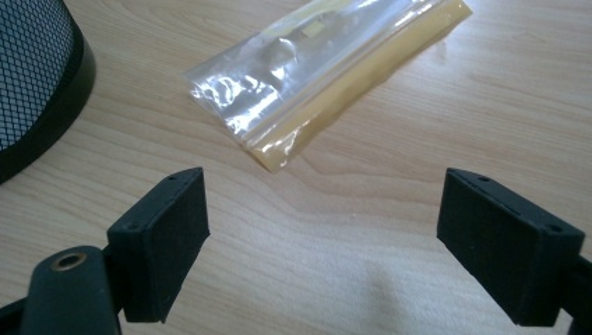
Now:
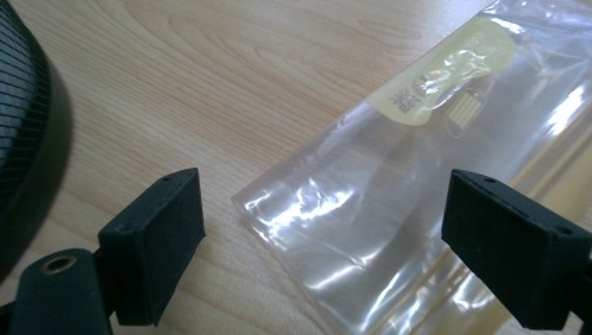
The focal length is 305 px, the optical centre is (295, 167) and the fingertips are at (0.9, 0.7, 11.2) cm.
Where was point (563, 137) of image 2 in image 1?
[375, 36]
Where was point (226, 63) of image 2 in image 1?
[185, 27]
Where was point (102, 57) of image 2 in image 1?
[110, 32]
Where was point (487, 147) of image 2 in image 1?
[326, 44]
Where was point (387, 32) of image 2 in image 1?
out of view
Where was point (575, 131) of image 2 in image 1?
[383, 33]
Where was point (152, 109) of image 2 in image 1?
[141, 54]
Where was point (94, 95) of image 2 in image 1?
[106, 50]
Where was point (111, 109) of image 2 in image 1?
[117, 56]
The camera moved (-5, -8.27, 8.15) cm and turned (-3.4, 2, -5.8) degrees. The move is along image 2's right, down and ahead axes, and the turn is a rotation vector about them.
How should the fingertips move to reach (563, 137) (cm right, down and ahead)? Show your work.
Match in image 1: (375, 36)
Lens distortion: small
Without the rotation = (375, 36) rotated by (3.4, -2, 5.8) degrees = (380, 24)
Disparity in x = 380 − 563 = -183 px
Pixels from centre = 380 − 295 = 85 px
Depth = (focal length × move right − pixels from centre × move ahead) ÷ disparity = (305 × (-5) − 85 × 8.15) ÷ (-183) = (-1525 − 692.75) ÷ (-183) = -2217.75 ÷ (-183) = 12.1 cm
Right of the camera ≈ 10.8 cm
Down from the camera ≈ -1.2 cm
From the fingertips = (right, down, depth) − fingertips = (10.8, -1.2, 12.1) − (0.9, 0.7, 11.2) = (9.9, -1.9, 0.9) cm
Between the fingers? no
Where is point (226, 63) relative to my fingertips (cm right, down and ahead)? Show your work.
Match in image 1: (185, 27)
Lens distortion: small
Without the rotation = (185, 27) rotated by (3.4, -2, 5.8) degrees = (186, -9)
Disparity in y = -9 − 63 = -72 px
Pixels from centre = -9 − 167 = -176 px
Depth = (focal length × move down − pixels from centre × move ahead) ÷ disparity = (305 × (-8.27) − (-176) × 8.15) ÷ (-72) = (-2522.35 − (-1434.4)) ÷ (-72) = -1087.95 ÷ (-72) = 15.1 cm
Right of the camera = (x − centre x) × depth ÷ focal length = (226 − 295) × 15.1 ÷ 305 = -3.4 cm
Down from the camera = (y − centre y) × depth ÷ focal length = (63 − 167) × 15.1 ÷ 305 = -5.1 cm
From the fingertips = (right, down, depth) − fingertips = (-3.4, -5.1, 15.1) − (0.9, 0.7, 11.2) = (-4.3, -5.8, 3.9) cm
Between the fingers? no
